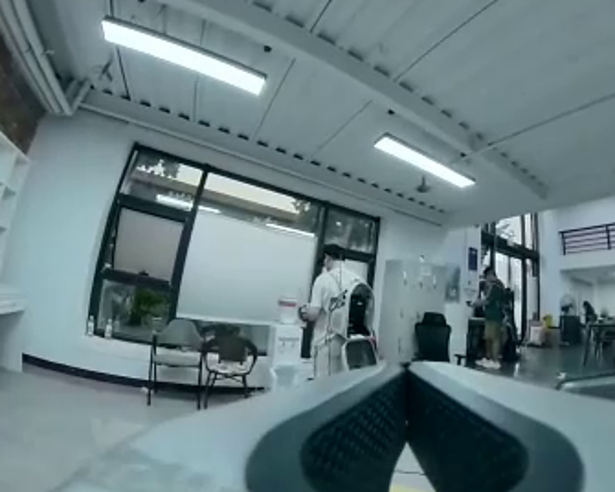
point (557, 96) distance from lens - 51.5 in
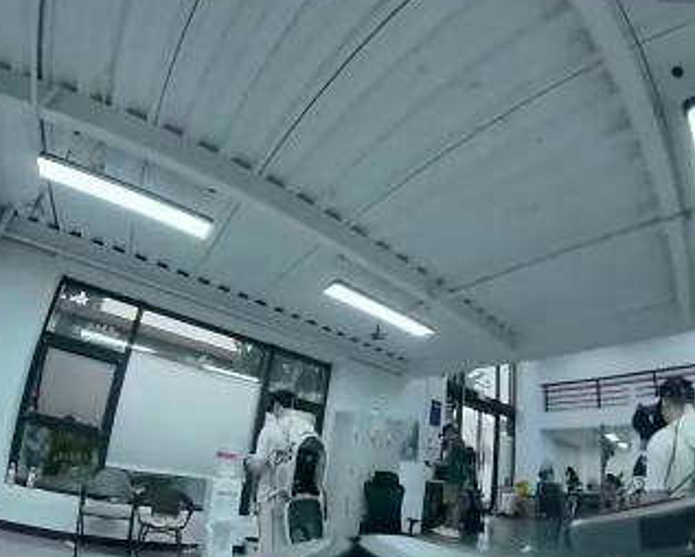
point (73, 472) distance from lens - 87.0 in
